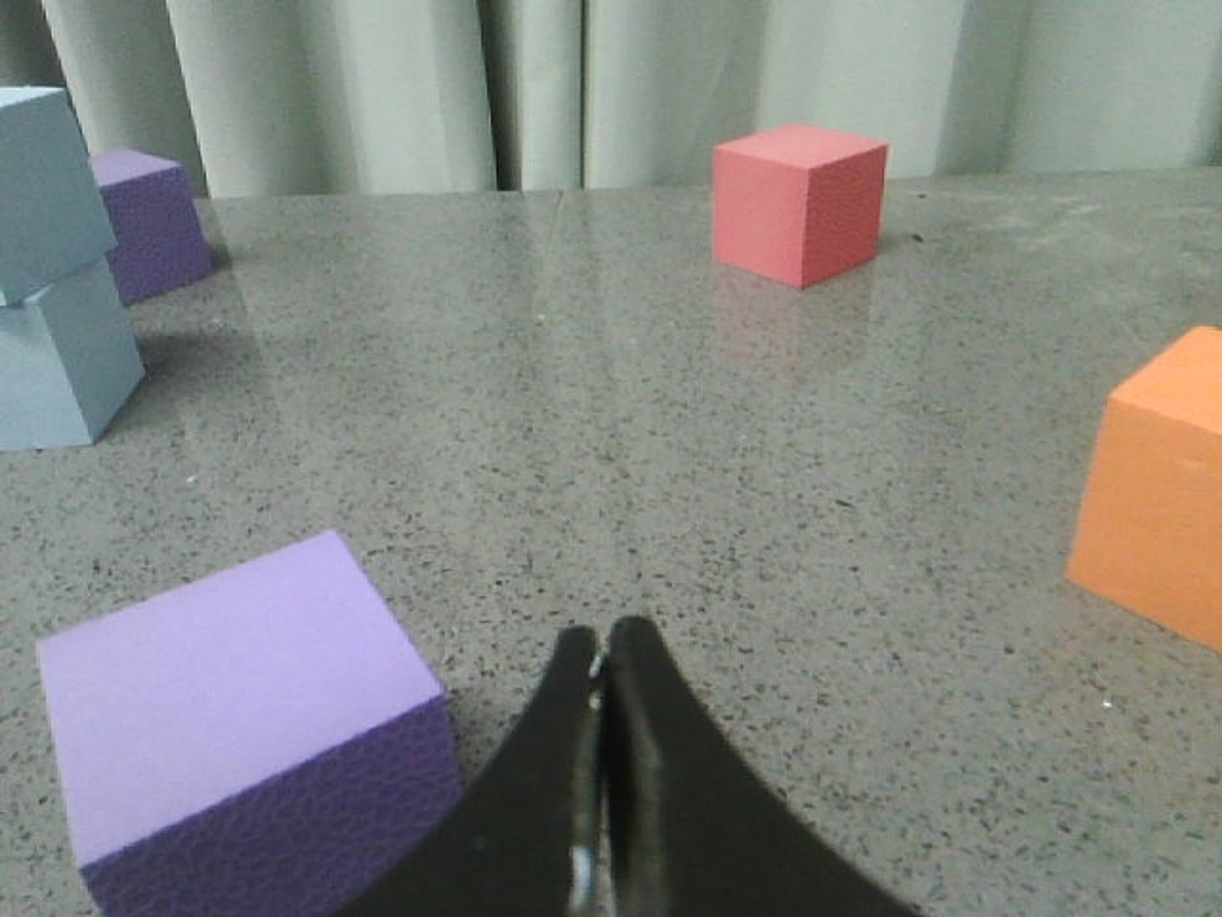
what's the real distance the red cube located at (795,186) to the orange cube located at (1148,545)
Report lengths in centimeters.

24.9

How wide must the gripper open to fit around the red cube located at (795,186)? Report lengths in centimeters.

8.4

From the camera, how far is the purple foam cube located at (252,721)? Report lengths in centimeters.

16.7

